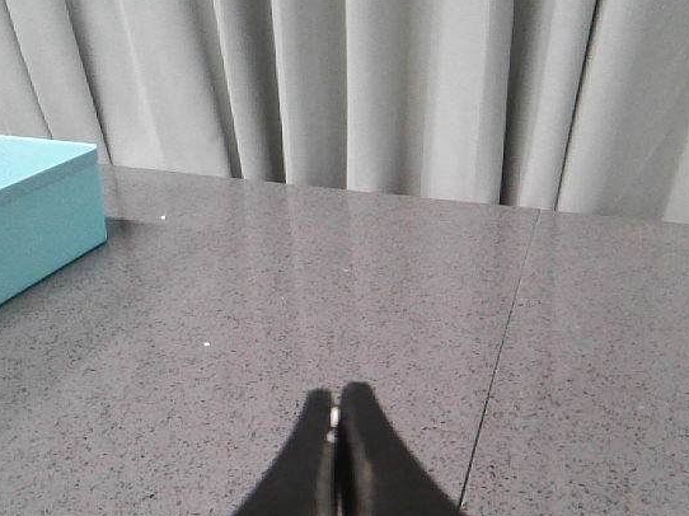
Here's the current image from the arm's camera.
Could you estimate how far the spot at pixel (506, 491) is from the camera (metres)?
0.353 m
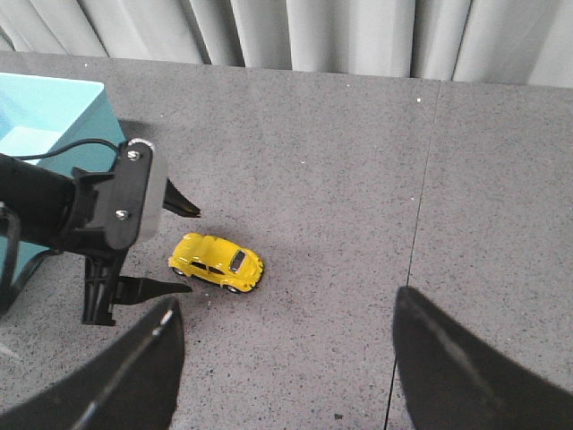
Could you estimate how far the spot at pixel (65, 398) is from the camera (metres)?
0.070 m
